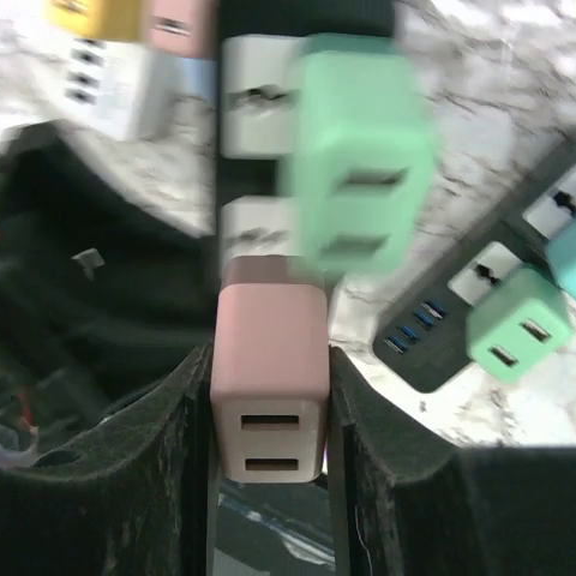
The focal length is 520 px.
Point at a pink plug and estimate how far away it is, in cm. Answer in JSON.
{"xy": [269, 361], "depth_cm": 11.3}
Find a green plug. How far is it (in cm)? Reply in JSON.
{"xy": [357, 144], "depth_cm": 9.8}
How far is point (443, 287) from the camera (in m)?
0.271
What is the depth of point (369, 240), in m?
0.115
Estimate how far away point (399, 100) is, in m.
0.105
